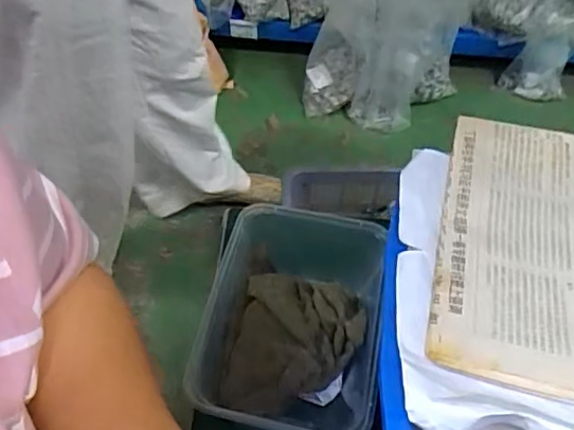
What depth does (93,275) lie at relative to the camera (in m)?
0.32

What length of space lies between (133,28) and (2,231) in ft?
3.01

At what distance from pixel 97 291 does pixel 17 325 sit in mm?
90

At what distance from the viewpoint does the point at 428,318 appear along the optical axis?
1.102 ft

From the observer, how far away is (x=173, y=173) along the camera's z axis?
4.410 ft

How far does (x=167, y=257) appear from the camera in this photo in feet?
4.60

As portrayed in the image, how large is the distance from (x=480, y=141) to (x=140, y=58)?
32.33 inches

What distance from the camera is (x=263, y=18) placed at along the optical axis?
6.562ft

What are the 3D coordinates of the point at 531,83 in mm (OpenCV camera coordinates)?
(678, -365, 1756)

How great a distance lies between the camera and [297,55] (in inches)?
78.16

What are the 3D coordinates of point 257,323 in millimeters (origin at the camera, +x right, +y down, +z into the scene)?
(-19, 70, 376)

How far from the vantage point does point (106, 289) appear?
31.2 centimetres

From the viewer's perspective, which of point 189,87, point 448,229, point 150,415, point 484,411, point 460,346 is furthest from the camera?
point 189,87

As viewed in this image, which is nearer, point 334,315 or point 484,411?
point 484,411

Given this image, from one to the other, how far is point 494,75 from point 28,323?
1884 mm

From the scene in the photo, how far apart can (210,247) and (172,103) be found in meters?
0.39

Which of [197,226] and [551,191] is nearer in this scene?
[551,191]

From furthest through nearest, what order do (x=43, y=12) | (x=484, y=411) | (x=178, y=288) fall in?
(x=178, y=288), (x=43, y=12), (x=484, y=411)

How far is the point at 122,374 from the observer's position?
276mm

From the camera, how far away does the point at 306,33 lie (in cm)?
193.3

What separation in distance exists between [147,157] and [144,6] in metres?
0.36

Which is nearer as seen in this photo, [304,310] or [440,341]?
[440,341]

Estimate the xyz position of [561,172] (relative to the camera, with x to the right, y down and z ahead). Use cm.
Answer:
(17.7, -2.7, 40.4)
